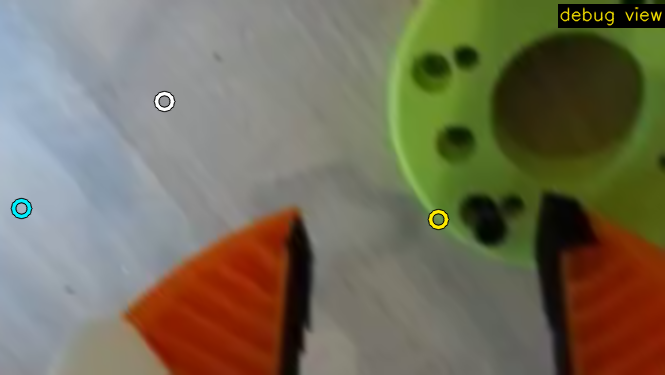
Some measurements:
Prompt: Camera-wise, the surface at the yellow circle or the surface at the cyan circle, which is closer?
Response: surface at the yellow circle

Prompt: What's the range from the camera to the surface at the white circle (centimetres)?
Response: 23.9

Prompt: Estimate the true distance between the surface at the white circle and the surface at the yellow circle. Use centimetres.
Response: 8.6

